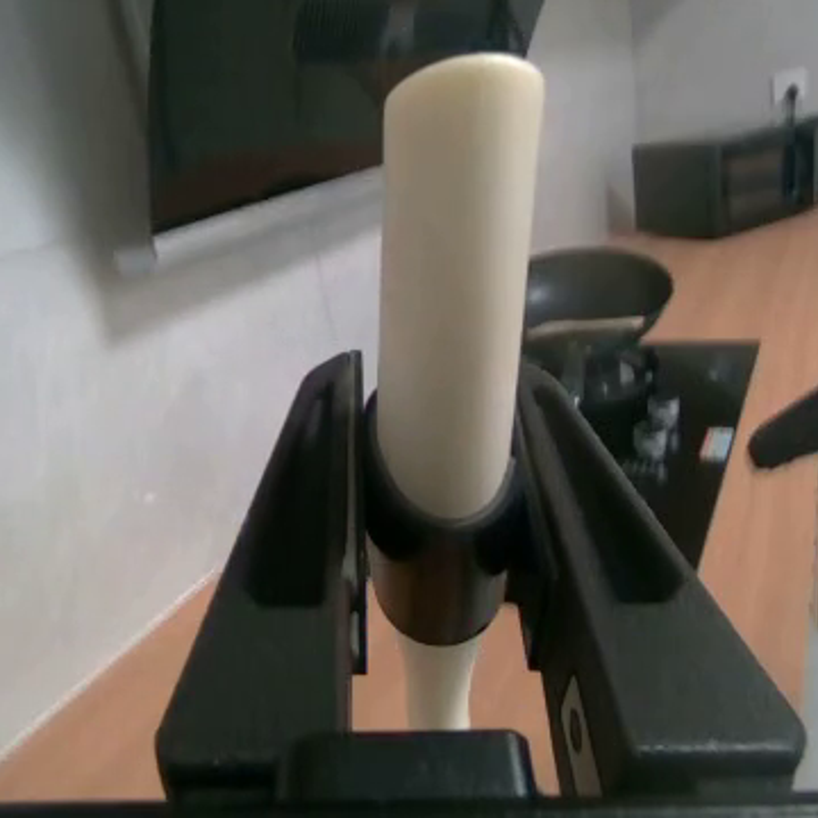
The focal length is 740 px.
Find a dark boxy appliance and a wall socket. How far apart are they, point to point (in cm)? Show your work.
Dark boxy appliance: at (735, 176), depth: about 149.7 cm
Wall socket: at (787, 80), depth: about 161.8 cm
Gap across the image: about 31.5 cm
Depth gap = 161.8 - 149.7 = 12.1 cm
Total distance = sqrt(gap across the image^2 + depth gap^2) = sqrt(31.5^2 + 12.1^2) = 33.7 cm
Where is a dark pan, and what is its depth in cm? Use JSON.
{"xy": [594, 287], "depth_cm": 114.0}
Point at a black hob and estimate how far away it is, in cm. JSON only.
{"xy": [685, 432], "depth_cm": 91.0}
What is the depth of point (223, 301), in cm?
78.9
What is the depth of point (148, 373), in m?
0.711
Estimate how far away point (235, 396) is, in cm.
81.7
